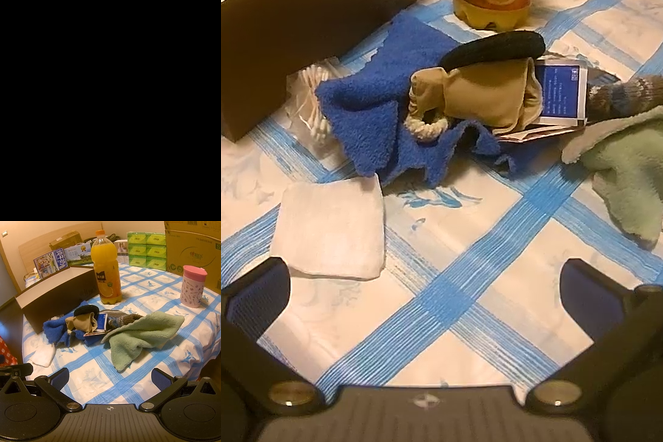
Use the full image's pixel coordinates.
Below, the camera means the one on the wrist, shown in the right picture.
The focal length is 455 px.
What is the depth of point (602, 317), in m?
0.106
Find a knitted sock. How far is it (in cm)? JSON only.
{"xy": [638, 90], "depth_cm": 30.4}
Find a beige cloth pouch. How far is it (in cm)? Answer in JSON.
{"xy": [480, 96], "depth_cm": 33.5}
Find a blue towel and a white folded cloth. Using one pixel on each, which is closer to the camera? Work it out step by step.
Blue towel: at (364, 108), depth ≈ 32.9 cm
White folded cloth: at (332, 229), depth ≈ 29.5 cm
Comparison: 29.5 < 32.9
Closer: white folded cloth
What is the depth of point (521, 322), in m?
0.264
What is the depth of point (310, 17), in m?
0.363
